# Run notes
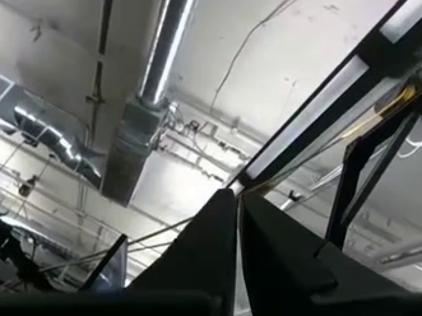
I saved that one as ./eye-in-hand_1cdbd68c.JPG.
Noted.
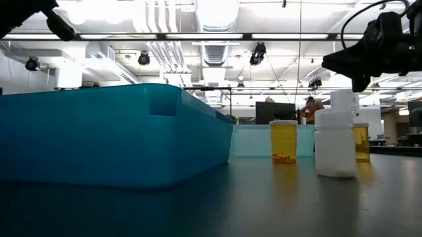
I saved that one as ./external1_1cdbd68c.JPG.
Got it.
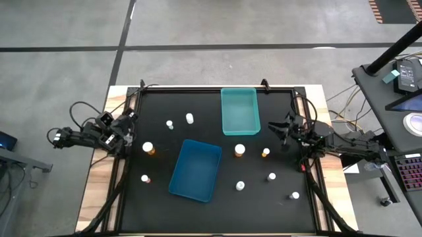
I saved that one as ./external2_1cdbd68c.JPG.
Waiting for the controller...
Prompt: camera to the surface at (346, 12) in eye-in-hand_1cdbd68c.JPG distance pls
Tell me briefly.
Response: 1.5 meters.

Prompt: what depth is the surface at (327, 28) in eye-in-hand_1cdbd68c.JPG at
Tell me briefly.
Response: That's 1.6 meters.

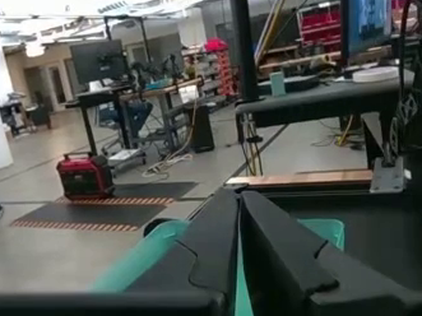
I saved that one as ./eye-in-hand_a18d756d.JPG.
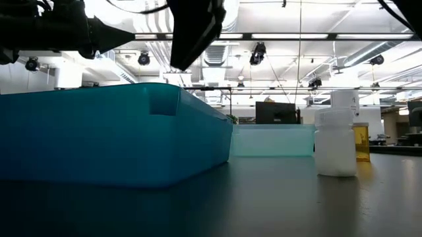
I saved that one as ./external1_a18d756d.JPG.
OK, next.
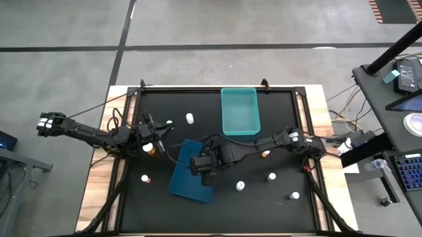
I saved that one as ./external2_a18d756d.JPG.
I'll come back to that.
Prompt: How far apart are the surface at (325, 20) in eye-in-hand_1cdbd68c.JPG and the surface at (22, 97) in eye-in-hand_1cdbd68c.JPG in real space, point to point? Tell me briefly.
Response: roughly 2.1 meters

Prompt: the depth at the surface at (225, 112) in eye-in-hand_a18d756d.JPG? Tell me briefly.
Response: Roughly 5.2 meters from the viewpoint.

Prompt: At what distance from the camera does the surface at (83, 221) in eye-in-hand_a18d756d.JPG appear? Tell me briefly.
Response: That's 3.3 meters.

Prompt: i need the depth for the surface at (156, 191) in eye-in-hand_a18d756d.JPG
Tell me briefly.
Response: Depth: 3.7 meters.

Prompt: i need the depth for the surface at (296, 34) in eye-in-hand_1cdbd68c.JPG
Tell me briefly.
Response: The camera is 1.7 meters from the surface at (296, 34) in eye-in-hand_1cdbd68c.JPG.

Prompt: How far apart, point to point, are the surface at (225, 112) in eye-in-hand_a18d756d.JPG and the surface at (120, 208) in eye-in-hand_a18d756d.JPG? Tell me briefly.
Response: I get 2.2 meters.

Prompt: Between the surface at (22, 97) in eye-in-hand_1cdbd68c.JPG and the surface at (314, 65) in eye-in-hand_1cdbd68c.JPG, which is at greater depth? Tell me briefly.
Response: The farther one is the surface at (22, 97) in eye-in-hand_1cdbd68c.JPG.

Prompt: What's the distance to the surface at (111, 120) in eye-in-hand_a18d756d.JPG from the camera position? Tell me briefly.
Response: Estimated at 4.6 meters.

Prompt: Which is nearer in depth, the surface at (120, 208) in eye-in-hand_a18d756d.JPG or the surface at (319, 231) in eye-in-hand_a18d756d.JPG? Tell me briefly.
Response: the surface at (319, 231) in eye-in-hand_a18d756d.JPG

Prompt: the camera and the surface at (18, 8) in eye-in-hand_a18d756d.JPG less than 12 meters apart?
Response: Yes.

